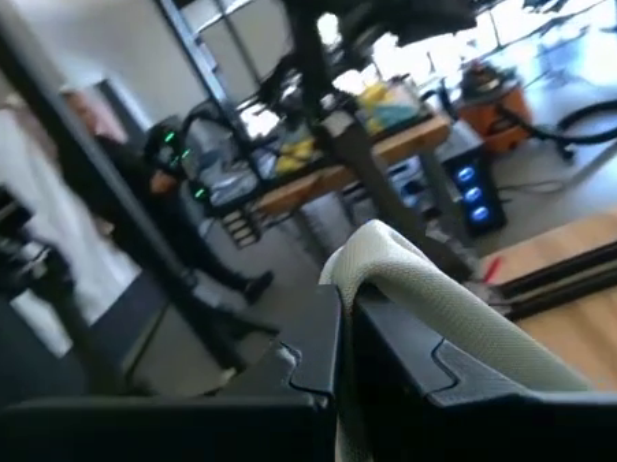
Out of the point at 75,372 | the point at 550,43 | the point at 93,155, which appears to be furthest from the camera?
the point at 550,43

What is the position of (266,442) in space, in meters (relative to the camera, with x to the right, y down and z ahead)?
(-0.003, 0.016, 0.034)

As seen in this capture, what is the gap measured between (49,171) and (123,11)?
51.45 inches

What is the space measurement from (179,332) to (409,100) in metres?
2.237

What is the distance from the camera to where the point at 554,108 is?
328.0 centimetres

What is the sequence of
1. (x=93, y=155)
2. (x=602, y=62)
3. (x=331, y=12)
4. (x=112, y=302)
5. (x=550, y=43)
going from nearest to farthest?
(x=331, y=12) < (x=93, y=155) < (x=112, y=302) < (x=602, y=62) < (x=550, y=43)

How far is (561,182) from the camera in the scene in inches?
97.28

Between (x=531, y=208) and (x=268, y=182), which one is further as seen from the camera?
(x=531, y=208)

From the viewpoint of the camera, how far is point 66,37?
3.345 metres

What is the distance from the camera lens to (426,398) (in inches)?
2.33

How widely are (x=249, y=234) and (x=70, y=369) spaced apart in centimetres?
162.2

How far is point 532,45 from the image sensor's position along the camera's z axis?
411.7 centimetres

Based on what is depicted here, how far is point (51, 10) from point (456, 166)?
313.7 centimetres

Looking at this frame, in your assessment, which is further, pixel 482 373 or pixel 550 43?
pixel 550 43

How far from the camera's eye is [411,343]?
0.074 metres

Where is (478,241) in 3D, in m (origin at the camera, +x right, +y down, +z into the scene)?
(0.893, 0.054, 2.334)

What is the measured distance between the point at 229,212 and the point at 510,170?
1889mm

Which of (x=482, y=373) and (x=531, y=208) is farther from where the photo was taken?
(x=531, y=208)

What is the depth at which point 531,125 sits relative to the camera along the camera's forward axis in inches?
114.65

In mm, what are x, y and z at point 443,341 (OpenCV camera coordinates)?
(23, 18, 74)

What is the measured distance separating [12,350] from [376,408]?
2.793 metres

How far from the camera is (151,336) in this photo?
3.330m

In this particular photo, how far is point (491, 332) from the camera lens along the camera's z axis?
10.5 centimetres
